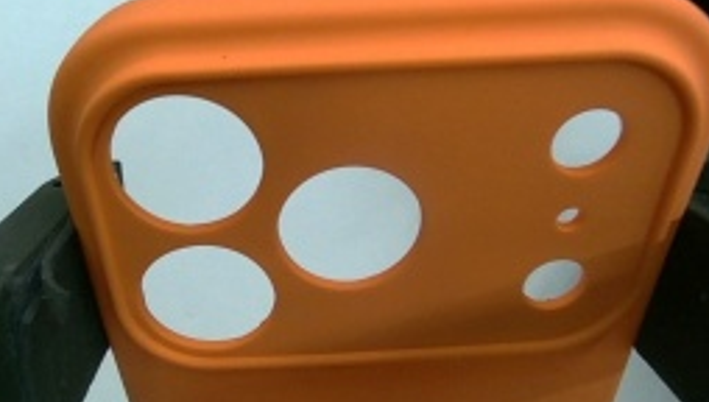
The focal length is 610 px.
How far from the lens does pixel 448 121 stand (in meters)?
0.070

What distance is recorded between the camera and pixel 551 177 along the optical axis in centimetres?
7.5

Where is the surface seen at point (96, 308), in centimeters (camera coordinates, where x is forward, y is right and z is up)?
(8.3, -3.6, -1.5)

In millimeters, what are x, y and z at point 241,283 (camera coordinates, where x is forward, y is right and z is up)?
(298, -56, -41)

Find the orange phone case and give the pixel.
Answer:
[378, 274]

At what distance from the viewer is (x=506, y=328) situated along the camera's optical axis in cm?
8.7

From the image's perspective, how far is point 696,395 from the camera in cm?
8.5

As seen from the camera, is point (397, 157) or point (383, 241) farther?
point (383, 241)

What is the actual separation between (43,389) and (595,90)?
0.073 m

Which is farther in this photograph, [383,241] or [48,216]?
[383,241]

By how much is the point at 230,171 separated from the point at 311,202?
1.89 inches

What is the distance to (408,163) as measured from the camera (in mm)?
73

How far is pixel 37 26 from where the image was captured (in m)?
0.330

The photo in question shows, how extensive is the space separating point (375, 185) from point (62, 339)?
0.295 metres

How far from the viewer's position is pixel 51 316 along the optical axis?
0.235ft

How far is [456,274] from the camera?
8.2cm

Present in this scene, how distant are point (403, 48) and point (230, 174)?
27.3 cm

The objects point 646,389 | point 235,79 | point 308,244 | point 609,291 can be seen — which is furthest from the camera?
point 646,389
